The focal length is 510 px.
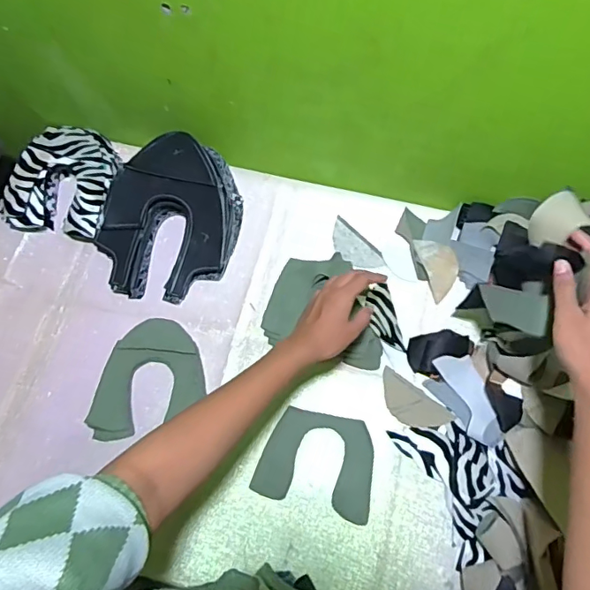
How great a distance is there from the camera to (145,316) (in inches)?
29.91

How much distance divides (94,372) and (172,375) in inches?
4.38

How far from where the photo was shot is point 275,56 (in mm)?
605

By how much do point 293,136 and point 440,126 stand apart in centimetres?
21.4

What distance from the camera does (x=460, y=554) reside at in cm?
63.8

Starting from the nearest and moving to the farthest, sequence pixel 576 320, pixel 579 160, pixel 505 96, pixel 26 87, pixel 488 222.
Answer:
pixel 576 320 < pixel 505 96 < pixel 579 160 < pixel 488 222 < pixel 26 87

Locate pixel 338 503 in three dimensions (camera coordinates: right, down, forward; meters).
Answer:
(0.056, 0.269, 0.664)

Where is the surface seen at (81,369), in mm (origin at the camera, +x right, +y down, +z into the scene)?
(-305, 106, 735)

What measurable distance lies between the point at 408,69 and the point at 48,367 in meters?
0.631

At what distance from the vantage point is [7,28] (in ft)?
2.294

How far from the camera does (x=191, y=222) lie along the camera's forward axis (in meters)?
0.751

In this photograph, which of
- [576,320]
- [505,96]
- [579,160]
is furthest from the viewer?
[579,160]

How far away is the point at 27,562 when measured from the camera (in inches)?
11.07

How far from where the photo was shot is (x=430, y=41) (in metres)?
0.530

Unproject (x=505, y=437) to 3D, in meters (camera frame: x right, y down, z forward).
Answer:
(0.275, 0.186, 0.669)

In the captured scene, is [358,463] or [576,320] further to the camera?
[358,463]

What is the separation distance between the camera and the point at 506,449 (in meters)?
0.670

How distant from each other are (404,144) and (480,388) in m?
0.347

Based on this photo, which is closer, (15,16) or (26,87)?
(15,16)

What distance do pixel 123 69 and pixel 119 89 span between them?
0.175ft

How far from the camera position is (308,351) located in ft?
1.789

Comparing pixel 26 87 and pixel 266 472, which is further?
pixel 26 87

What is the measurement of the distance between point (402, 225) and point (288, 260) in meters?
0.183
